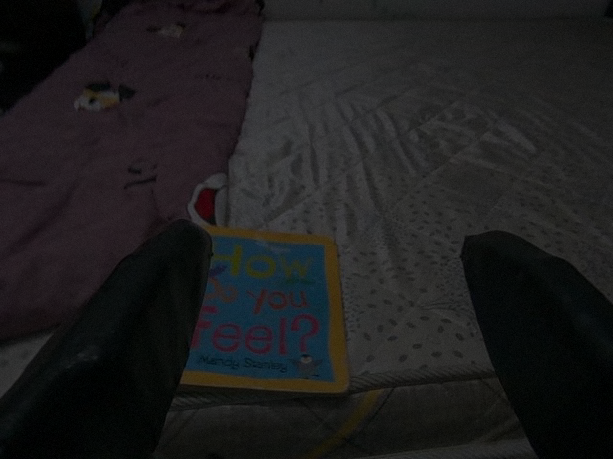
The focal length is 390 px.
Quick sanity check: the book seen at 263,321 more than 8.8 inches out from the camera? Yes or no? Yes.
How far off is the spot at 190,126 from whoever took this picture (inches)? 22.8
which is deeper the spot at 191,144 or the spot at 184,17 spot at 184,17
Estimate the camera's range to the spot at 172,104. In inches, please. 26.2
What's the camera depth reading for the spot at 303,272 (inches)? 14.9
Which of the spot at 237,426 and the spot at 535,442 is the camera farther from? spot at 237,426
